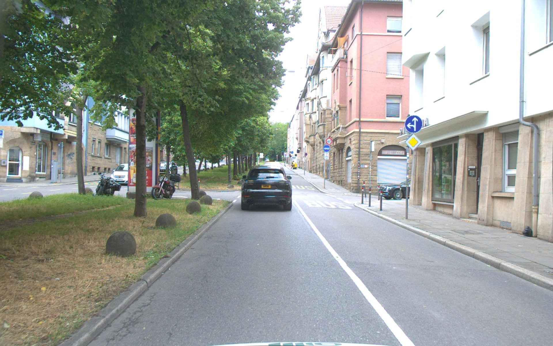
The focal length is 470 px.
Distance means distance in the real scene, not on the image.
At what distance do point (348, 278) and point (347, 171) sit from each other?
34.5 m

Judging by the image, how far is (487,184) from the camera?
14136 millimetres

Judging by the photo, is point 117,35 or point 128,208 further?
point 128,208

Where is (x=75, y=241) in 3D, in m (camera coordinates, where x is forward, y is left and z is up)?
(8.32, 3.69, -1.21)

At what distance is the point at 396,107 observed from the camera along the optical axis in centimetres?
3719

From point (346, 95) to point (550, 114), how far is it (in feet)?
101

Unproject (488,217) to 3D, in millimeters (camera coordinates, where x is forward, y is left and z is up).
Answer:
(13925, -6211, -1337)

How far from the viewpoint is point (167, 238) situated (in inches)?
371

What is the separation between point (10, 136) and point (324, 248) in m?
32.4

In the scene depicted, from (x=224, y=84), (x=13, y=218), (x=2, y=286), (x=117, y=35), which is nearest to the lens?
(x=2, y=286)

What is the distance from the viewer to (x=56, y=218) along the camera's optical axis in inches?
440

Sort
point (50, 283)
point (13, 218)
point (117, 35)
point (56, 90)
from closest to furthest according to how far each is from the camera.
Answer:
point (50, 283) → point (117, 35) → point (13, 218) → point (56, 90)

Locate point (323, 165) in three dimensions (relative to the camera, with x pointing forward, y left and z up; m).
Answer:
(58.27, -5.30, 0.51)

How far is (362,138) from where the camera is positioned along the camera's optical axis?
3667 cm

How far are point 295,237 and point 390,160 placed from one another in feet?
89.8

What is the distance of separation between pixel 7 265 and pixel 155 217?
654 cm

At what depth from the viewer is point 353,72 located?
3849 centimetres

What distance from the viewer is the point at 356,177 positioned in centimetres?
3656

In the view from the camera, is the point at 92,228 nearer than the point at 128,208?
Yes

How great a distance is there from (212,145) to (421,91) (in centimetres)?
1012

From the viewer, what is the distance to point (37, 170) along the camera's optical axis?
121ft

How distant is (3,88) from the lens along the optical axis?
606 cm

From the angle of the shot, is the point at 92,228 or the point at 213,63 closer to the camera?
the point at 92,228
